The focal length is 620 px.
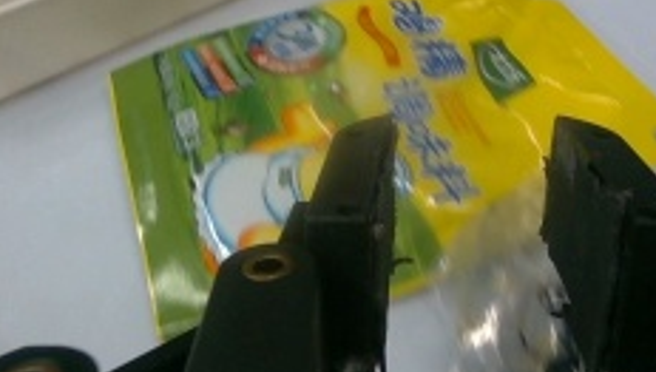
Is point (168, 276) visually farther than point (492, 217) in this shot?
Yes

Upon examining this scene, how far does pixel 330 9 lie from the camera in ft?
0.893

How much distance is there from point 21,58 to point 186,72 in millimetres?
68

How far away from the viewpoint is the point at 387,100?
24.5cm

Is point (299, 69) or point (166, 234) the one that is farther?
point (299, 69)

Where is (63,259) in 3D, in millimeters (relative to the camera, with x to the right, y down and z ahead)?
(-97, 27, 249)

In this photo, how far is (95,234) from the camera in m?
0.252

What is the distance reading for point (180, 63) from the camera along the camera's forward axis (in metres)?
0.264

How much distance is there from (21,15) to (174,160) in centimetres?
8.2

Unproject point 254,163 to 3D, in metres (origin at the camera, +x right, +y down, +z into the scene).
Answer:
(-0.026, -0.009, 0.232)

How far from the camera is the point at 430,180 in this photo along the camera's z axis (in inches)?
8.97

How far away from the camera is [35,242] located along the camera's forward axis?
0.833 ft

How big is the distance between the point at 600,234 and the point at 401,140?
0.533 feet

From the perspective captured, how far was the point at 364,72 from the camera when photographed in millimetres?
249

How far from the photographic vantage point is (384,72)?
25.0cm

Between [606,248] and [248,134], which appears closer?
[606,248]

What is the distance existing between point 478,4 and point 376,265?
0.736ft
